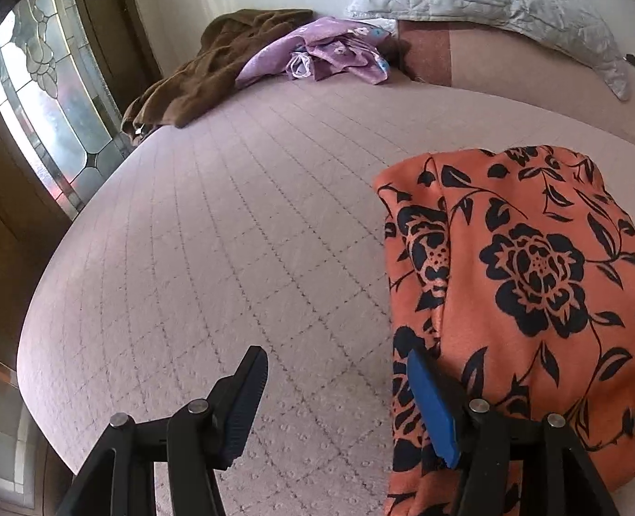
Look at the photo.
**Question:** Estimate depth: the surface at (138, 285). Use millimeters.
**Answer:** Somewhere near 226 mm.

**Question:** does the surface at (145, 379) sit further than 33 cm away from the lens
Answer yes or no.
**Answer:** no

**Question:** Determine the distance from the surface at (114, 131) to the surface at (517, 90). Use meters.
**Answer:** Somewhere around 1.101 m.

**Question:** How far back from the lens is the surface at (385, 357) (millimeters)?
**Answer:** 148 mm or so.

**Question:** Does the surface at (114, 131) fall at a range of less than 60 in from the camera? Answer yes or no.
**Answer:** yes

